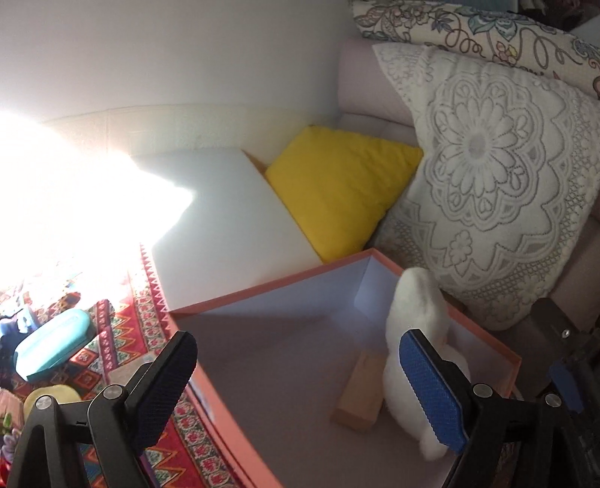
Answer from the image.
**Question:** Depth to the surface at [343, 293], please.
**Answer:** about 0.388 m

**Question:** Estimate the distance between the camera and the wooden block at [359, 393].
**Answer:** about 0.245 m

**Question:** How far does the red patterned cloth at [124, 338] lie from the point of view of this shot?
**Answer:** about 0.248 m

**Question:** For this image, is the camera closer to the surface at [295, 289] or not, when compared with the surface at [175, 362]?
**Answer:** no

